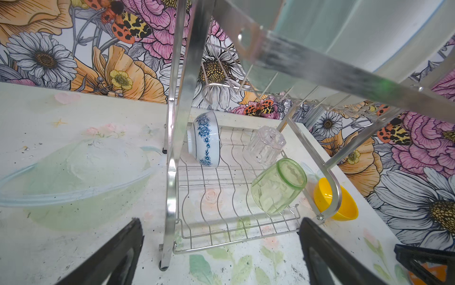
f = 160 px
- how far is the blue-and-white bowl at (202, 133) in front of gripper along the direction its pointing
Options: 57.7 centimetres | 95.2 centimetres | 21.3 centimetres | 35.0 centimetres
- 21.3 centimetres
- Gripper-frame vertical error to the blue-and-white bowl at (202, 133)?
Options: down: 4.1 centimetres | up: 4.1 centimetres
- down: 4.1 centimetres
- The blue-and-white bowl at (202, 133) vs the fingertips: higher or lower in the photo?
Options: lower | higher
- higher
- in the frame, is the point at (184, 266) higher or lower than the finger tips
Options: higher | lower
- lower
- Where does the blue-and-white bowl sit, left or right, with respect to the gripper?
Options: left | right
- left
